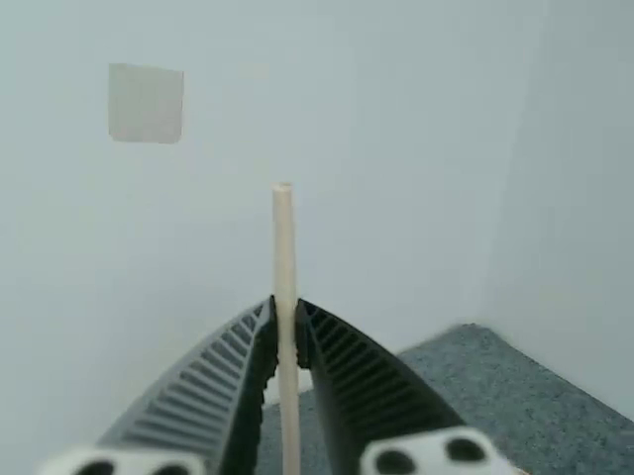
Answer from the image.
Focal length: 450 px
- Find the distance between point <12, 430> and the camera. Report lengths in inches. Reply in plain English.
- Relative to the camera, point <12, 430> sits at a depth of 15.1 in.
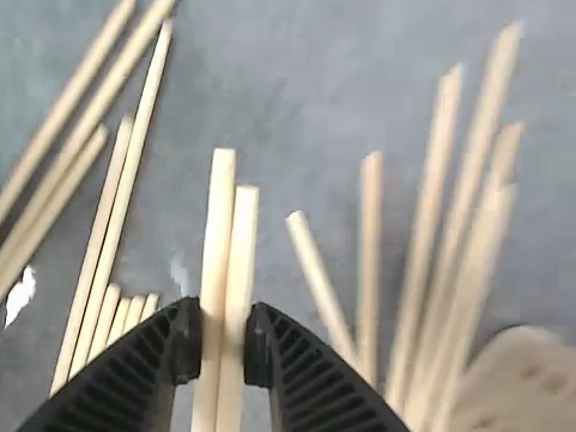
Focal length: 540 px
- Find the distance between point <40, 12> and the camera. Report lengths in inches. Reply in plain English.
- Relative to the camera, point <40, 12> sits at a depth of 8.5 in.
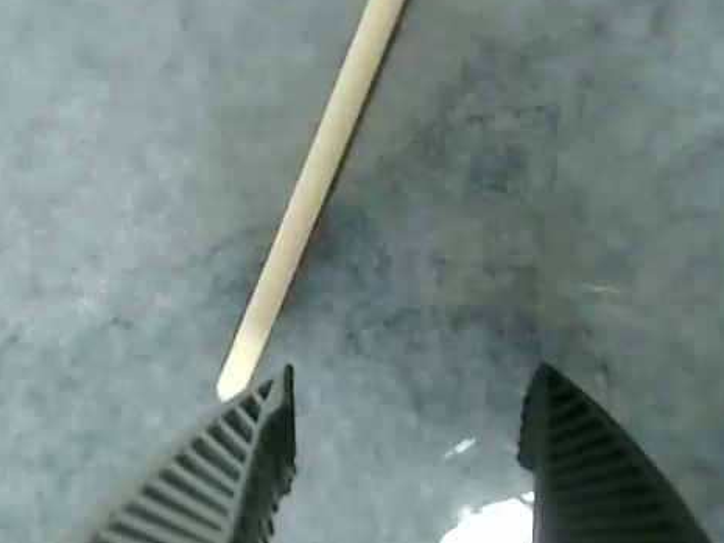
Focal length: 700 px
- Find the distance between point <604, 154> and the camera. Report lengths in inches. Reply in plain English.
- Relative to the camera, point <604, 154> sits at a depth of 5.2 in.
